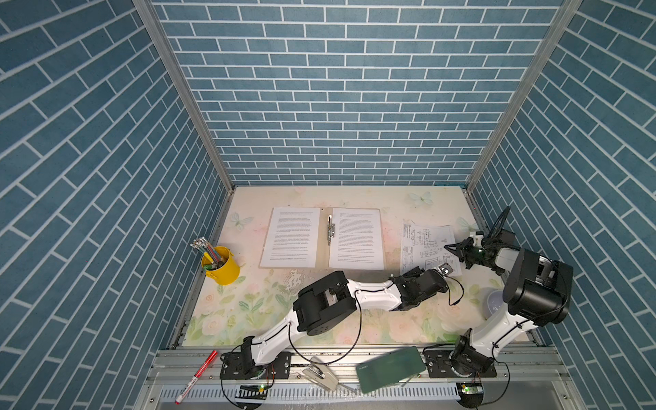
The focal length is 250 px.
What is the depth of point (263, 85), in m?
0.90
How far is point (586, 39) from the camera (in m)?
0.69
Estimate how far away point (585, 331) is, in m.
0.69
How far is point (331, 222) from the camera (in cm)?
107.6
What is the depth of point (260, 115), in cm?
99.6
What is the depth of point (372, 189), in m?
1.25
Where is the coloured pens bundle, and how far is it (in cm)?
(212, 259), 85.7 cm
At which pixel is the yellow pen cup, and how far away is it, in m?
(219, 264), 0.828 m
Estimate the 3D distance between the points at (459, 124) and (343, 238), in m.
0.67
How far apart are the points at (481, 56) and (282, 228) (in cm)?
96.4
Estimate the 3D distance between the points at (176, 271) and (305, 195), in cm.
59.4
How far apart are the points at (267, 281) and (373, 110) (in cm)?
76.3
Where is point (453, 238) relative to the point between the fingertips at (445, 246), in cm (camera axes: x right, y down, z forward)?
4.1, -2.6, 2.3
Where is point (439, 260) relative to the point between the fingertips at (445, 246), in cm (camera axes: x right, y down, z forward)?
-4.3, 4.4, -4.5
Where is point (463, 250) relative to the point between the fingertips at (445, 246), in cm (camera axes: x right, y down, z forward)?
1.6, -0.3, -10.5
